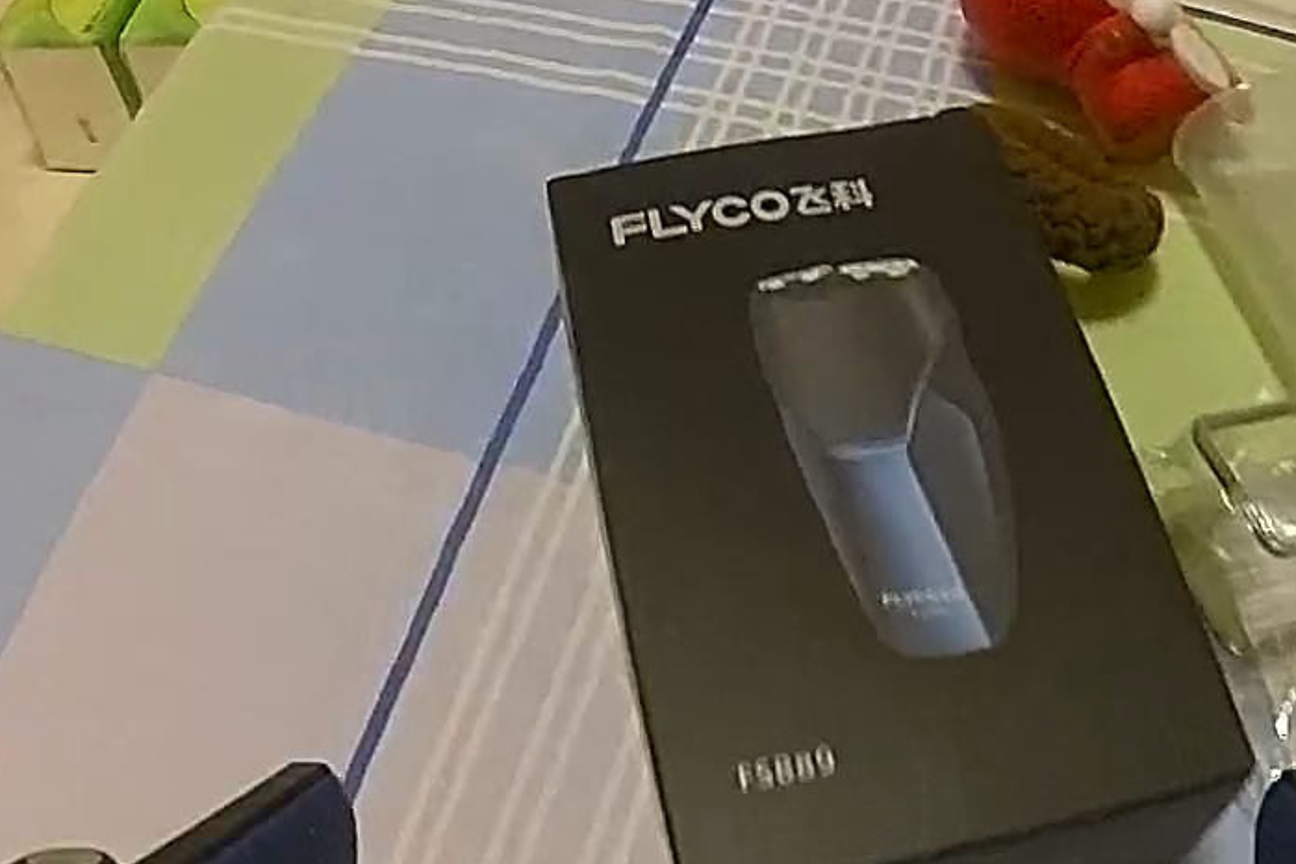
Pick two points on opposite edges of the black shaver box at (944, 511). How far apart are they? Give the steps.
Physical span ≈ 7.9 cm
Opposite edges: (616, 581), (1141, 470)
Apparent span = √((1141 − 616)² + (581 − 470)²) = 537 px
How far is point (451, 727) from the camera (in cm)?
22.6
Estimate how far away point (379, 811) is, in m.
0.22
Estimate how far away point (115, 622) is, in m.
0.23
